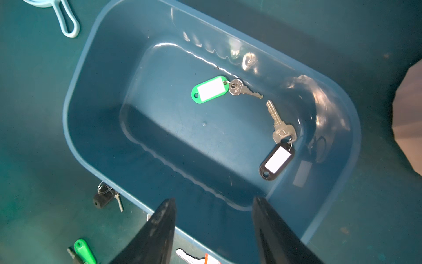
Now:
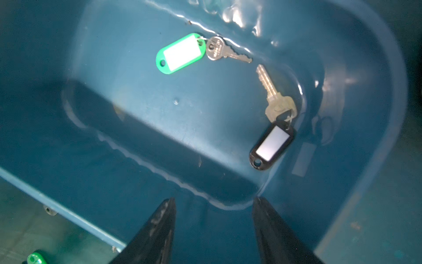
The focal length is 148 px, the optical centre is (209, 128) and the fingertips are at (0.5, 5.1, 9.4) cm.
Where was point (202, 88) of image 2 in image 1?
[225, 115]
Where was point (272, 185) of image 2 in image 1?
[277, 192]
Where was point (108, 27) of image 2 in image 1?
[157, 67]
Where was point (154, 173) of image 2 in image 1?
[185, 178]
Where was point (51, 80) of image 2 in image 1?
[114, 104]
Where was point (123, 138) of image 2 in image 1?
[162, 149]
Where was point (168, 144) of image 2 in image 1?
[196, 156]
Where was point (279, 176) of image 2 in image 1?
[282, 186]
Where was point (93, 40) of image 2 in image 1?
[145, 76]
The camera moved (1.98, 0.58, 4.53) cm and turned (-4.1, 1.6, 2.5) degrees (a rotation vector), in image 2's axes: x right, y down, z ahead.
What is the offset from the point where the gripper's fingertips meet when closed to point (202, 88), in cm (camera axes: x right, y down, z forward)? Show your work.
Match in image 1: (225, 115)
Lens distortion: small
With the camera's turn undone = (225, 115) rotated by (4.1, -1.6, -2.5) degrees = (220, 104)
Disparity in x = 220 - 202 = 18 px
Pixels from centre = 220 - 209 = 11 px
Depth = (focal length * move right - pixels from centre * move ahead) / disparity = (148 * 1.98 - 11 * 4.53) / 18 = (293.04 - 49.83) / 18 = 243.21 / 18 = 13.5 cm
Right of the camera: about -0.6 cm
Down from the camera: about -3.4 cm
From the fingertips = (right, down, depth) - fingertips = (-0.6, -3.4, 13.5) - (0.5, 5.1, 9.4) = (-1.1, -8.5, 4.1) cm
Between the fingers? no
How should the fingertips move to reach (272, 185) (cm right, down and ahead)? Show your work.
Match in image 1: (277, 192)
Lens distortion: small
With the camera's turn undone = (277, 192) rotated by (4.1, -1.6, -2.5) degrees = (273, 176)
Disparity in y = 176 - 185 = -9 px, too small to triangulate
Depth: about 13.5 cm
Right of the camera: about 5.7 cm
Down from the camera: about 4.9 cm
From the fingertips = (right, down, depth) - fingertips = (5.7, 4.9, 13.5) - (0.5, 5.1, 9.4) = (5.2, -0.2, 4.1) cm
Between the fingers? no
